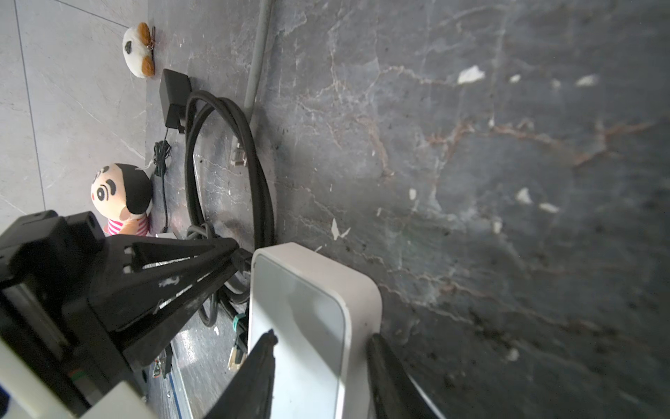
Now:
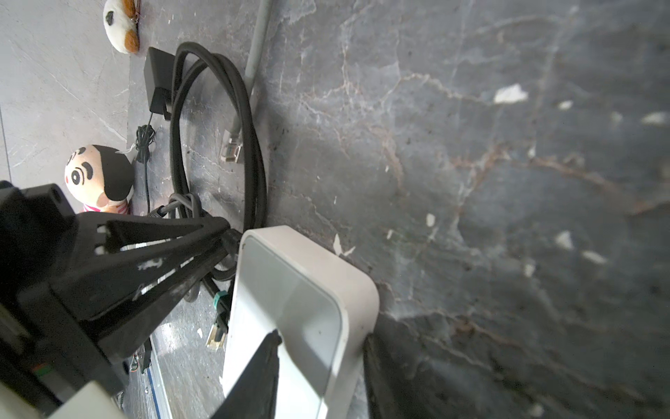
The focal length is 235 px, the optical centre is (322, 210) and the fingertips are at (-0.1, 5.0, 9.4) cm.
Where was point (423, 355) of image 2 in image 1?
[414, 320]
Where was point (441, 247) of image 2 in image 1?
[423, 217]
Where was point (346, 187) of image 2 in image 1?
[339, 175]
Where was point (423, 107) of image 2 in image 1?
[400, 94]
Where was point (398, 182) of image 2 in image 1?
[383, 164]
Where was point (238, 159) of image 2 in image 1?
[245, 161]
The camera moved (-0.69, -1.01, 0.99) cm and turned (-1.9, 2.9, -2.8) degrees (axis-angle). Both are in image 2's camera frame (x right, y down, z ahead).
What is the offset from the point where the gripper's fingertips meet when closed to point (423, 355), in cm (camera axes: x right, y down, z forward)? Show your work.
Match in image 1: (414, 320)
Lens distortion: small
Corrected for the turn = (414, 320) rotated by (1.9, -2.9, 2.8) degrees = (394, 313)
Parallax in y = 313 − 355 = -42 px
Pixels from centre = 313 − 210 = 103 px
Depth = (focal length × move down − pixels from centre × move ahead) ÷ parallax = (235 × (-1.01) − 103 × 0.99) ÷ (-42) = (-237.35 − 101.97) ÷ (-42) = -339.32 ÷ (-42) = 8.1 cm
Right of the camera ≈ 3.5 cm
Down from the camera ≈ 4.7 cm
Offset = (right, down, depth) − fingertips = (3.5, 4.7, 8.1) − (-0.1, 5.0, 9.4) = (3.6, -0.3, -1.3) cm
Between the fingers? maybe
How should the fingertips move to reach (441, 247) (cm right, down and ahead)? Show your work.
Match in image 1: (423, 217)
Lens distortion: small
Corrected for the turn = (423, 217) rotated by (1.9, -2.9, 2.8) degrees = (409, 214)
Parallax in y = 214 − 247 = -33 px
Pixels from centre = 214 − 210 = 4 px
Depth = (focal length × move down − pixels from centre × move ahead) ÷ parallax = (235 × (-1.01) − 4 × 0.99) ÷ (-33) = (-237.35 − 3.96) ÷ (-33) = -241.31 ÷ (-33) = 7.3 cm
Right of the camera = (x − centre x) × depth ÷ focal length = (441 − 322) × 7.3 ÷ 235 = 3.7 cm
Down from the camera = (y − centre y) × depth ÷ focal length = (247 − 210) × 7.3 ÷ 235 = 1.1 cm
Offset = (right, down, depth) − fingertips = (3.7, 1.1, 7.3) − (-0.1, 5.0, 9.4) = (3.8, -3.9, -2.1) cm
Between the fingers? no
